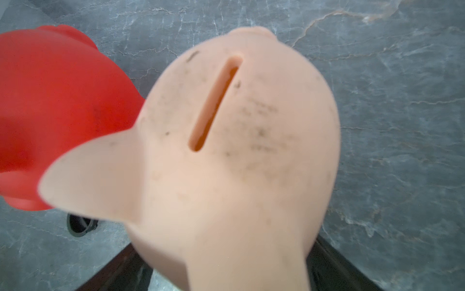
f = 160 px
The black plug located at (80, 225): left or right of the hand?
The black plug located at (80, 225)? left.

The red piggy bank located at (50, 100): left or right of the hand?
The red piggy bank located at (50, 100)? left.

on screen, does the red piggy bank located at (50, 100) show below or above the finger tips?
In the photo, the red piggy bank located at (50, 100) is above the finger tips.

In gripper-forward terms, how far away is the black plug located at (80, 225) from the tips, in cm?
Around 5.1 cm to go.

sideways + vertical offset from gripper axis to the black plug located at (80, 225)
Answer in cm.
It's 15.6 cm to the left and 5.5 cm down.

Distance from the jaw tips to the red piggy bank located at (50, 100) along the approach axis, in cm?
2.9 cm.

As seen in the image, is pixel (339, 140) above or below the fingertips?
Pixel (339, 140) appears above the fingertips in the image.

